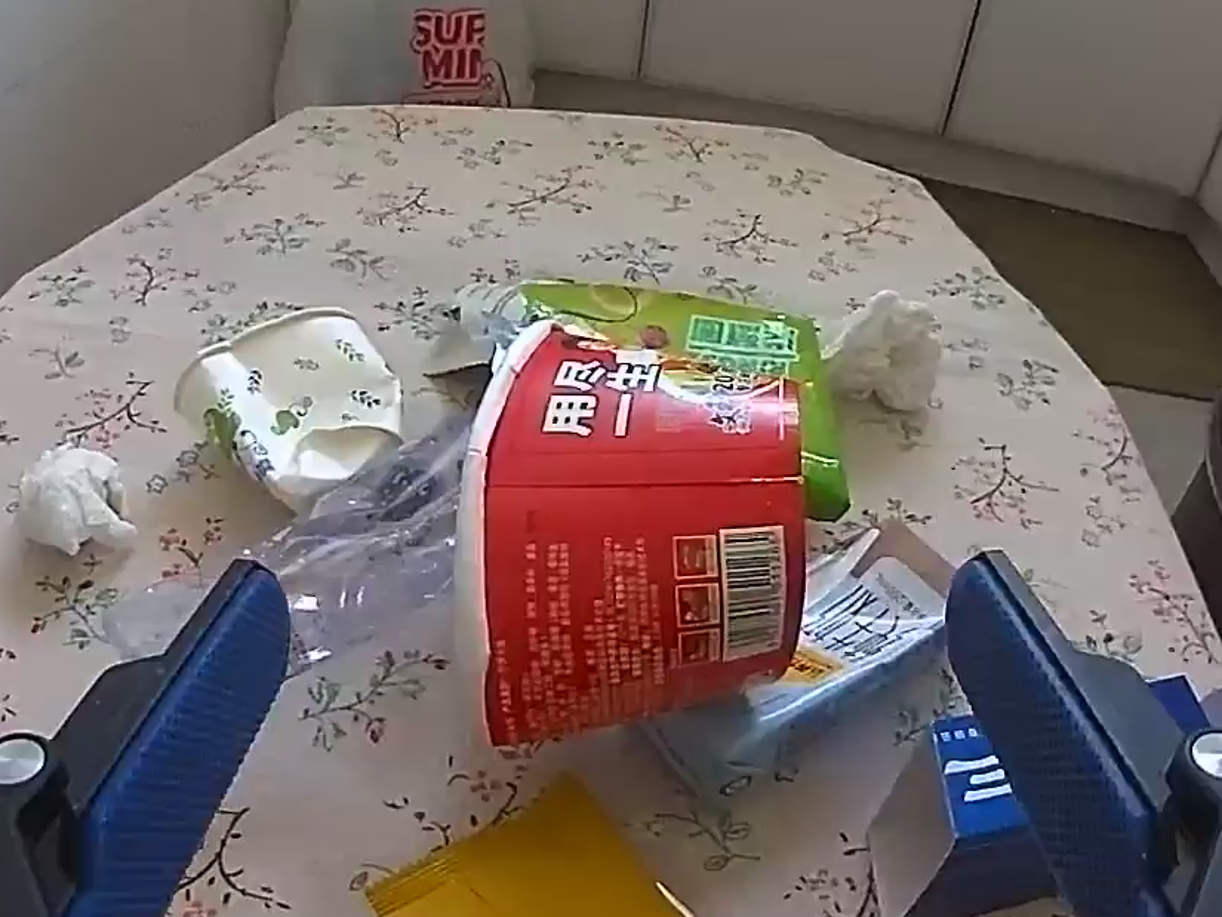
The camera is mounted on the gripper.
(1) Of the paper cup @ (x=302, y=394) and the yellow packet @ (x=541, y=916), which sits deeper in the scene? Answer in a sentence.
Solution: Between the paper cup @ (x=302, y=394) and the yellow packet @ (x=541, y=916), the object deeper in the scene is the paper cup.
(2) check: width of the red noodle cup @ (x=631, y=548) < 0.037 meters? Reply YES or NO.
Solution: NO.
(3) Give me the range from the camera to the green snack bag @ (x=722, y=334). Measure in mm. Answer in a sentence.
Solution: The camera sees the green snack bag @ (x=722, y=334) at a depth of 387 millimeters.
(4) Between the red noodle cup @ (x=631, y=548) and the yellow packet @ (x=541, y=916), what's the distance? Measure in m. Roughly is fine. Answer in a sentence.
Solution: A straight line from the red noodle cup @ (x=631, y=548) to the yellow packet @ (x=541, y=916) would be 0.11 meters long.
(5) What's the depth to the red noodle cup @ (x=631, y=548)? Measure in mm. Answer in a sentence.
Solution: In camera coordinates, the red noodle cup @ (x=631, y=548) has a depth of 219 millimeters.
